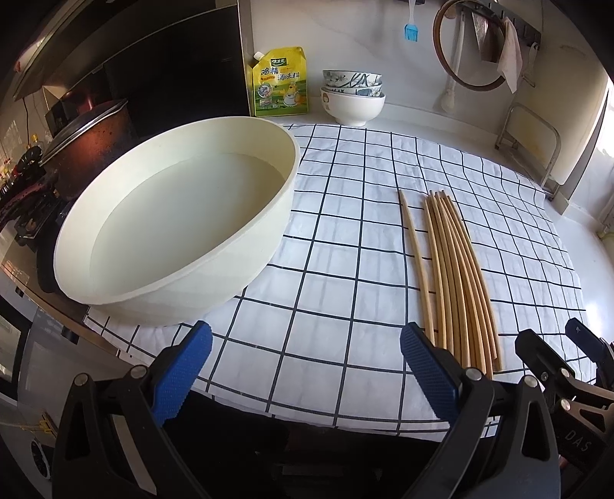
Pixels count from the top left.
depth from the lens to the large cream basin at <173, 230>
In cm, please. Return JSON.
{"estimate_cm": 21.5}
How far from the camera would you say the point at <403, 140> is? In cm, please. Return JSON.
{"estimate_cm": 35.8}
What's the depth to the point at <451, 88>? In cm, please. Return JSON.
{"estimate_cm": 37.2}
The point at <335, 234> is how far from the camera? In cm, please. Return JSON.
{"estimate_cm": 24.0}
